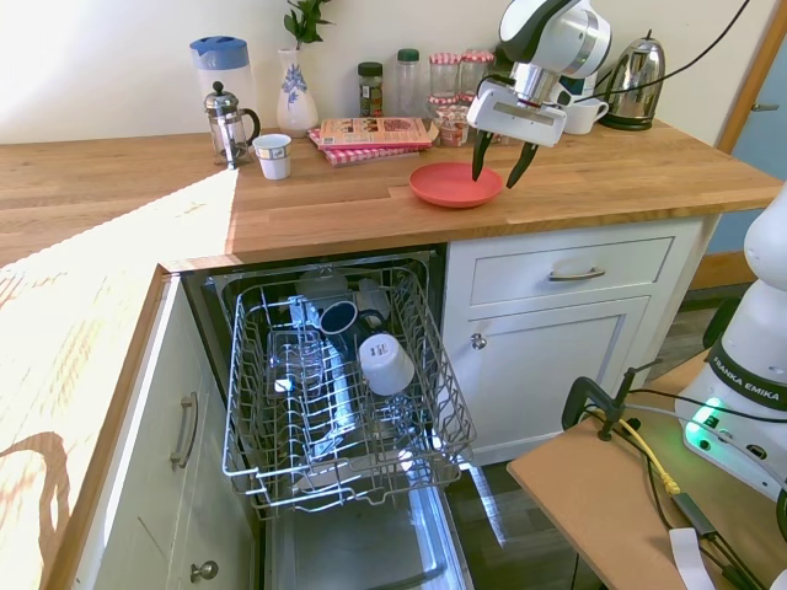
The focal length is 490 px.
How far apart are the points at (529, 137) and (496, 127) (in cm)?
7.8
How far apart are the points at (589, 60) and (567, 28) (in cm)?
6.6
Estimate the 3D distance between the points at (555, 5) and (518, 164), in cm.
33.7
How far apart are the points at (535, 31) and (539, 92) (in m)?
0.160
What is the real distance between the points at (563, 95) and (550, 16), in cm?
22.0
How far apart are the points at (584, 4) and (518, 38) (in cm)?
14.3
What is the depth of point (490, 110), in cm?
88.5
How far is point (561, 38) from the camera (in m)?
0.736
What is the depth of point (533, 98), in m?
0.886
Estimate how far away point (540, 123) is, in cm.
93.0
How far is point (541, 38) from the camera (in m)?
0.729
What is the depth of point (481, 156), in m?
0.940
